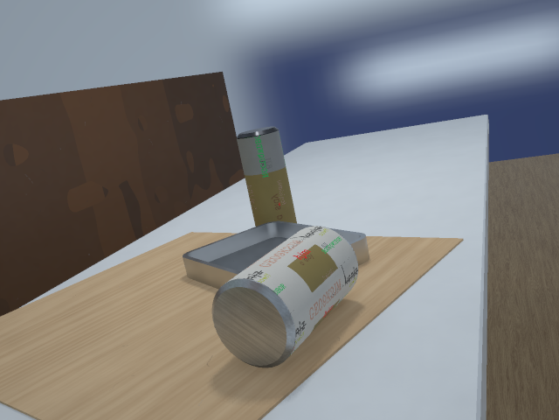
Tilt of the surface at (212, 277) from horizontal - 90°
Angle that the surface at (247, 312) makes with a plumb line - 0°
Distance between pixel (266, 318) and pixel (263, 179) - 33 centimetres
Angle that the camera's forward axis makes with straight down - 77°
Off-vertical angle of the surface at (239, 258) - 90°
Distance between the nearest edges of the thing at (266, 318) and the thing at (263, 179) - 20 centimetres
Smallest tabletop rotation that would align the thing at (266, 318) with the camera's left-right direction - 61°
